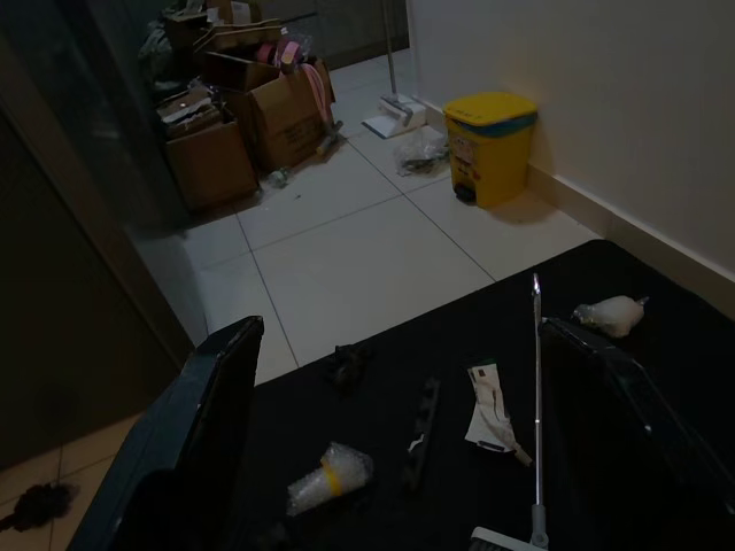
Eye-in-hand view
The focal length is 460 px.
Say the depth of the surface at [606, 296]. -> About 1.04 metres
Where along the depth axis is the surface at [548, 321], counting from the camera? -> About 0.11 metres
At what distance from the camera does the surface at [639, 405] appear? -> About 0.07 metres
How far off is the surface at [273, 308] from whoever took this picture? -> About 1.20 metres
How far off is the surface at [606, 296] from the surface at [548, 321]? -> About 1.06 metres
Along the viewing direction, how far away is the surface at [497, 476]? -> About 0.79 metres
